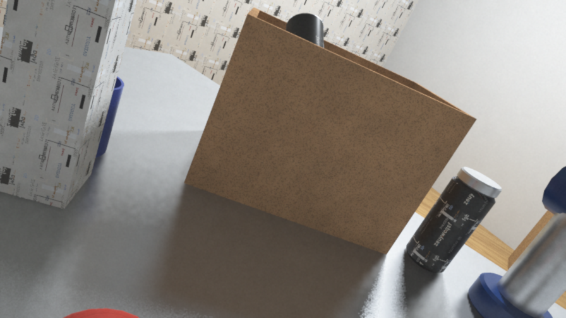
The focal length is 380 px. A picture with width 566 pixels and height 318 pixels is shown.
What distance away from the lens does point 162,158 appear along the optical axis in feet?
1.676

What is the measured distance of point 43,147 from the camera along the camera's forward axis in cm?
32.5

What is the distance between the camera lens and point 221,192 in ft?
1.600

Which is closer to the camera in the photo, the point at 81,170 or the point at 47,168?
the point at 47,168

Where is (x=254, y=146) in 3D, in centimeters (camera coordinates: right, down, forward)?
(-3.5, -1.5, 46.3)

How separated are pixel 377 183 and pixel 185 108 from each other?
40.2cm

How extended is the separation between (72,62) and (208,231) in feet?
0.698

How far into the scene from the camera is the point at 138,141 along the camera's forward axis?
52.6 cm

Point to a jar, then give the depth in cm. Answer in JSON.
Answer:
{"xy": [452, 219], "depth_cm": 51.3}

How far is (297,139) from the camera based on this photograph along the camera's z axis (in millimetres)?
462

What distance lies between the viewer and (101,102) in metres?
0.348

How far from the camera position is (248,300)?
348mm

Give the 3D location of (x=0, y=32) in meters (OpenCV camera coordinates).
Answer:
(-0.496, -0.222, 0.661)

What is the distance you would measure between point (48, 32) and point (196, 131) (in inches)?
14.06

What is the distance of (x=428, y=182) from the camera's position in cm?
49.3

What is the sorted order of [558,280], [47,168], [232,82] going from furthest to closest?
[558,280]
[232,82]
[47,168]

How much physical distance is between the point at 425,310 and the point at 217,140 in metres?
0.325

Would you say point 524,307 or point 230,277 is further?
point 524,307
